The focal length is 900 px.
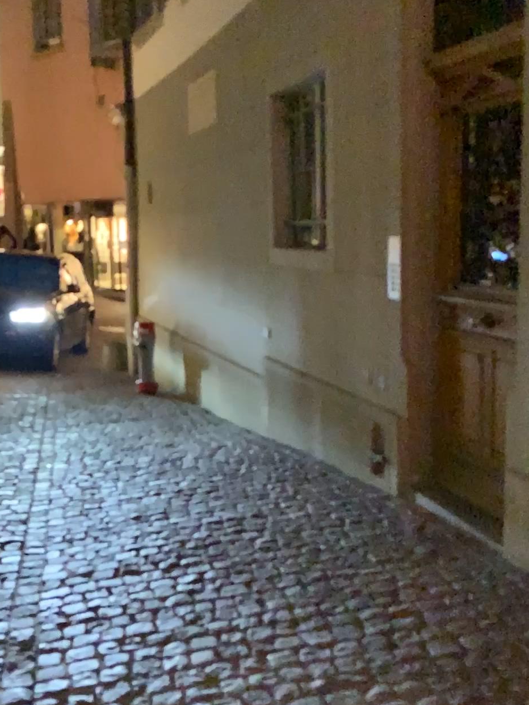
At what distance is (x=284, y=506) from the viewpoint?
14.8 ft

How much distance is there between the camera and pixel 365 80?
451cm

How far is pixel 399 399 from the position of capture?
4471 millimetres

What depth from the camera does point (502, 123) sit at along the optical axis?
149 inches

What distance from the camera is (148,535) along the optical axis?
4.18 meters

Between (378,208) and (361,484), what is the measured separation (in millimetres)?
1471

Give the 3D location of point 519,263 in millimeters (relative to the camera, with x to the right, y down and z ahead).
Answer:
(908, -316, 3274)

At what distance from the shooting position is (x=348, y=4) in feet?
15.0

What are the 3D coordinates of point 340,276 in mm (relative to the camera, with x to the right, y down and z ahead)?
(419, -420, 5028)

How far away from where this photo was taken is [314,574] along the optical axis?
354cm

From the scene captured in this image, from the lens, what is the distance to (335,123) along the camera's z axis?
188 inches

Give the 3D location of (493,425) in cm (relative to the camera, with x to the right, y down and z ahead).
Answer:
(99, 32, 394)

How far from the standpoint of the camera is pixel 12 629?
318 cm

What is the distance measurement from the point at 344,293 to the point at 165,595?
219 cm
